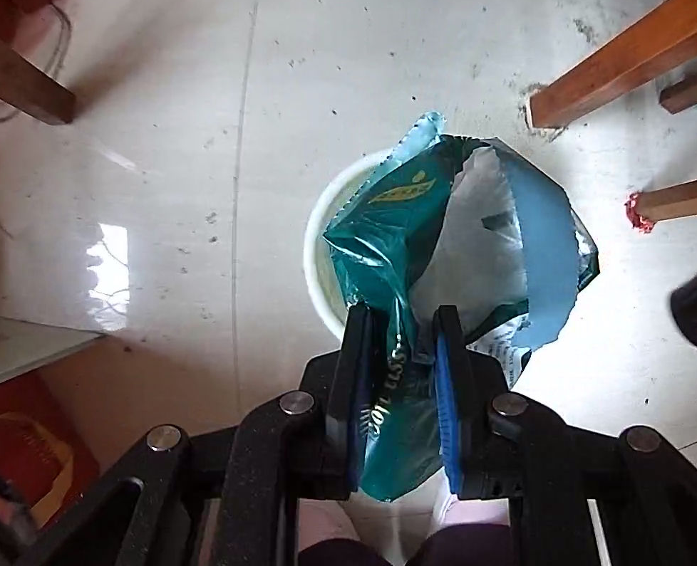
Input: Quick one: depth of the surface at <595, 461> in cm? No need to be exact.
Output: Around 6 cm
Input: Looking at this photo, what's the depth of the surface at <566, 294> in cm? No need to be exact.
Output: Around 13 cm
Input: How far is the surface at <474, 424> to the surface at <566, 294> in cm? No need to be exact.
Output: Around 7 cm
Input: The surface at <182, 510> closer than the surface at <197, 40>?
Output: Yep
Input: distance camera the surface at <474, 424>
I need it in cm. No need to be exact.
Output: Around 7 cm
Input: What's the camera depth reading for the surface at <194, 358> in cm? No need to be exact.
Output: Around 52 cm
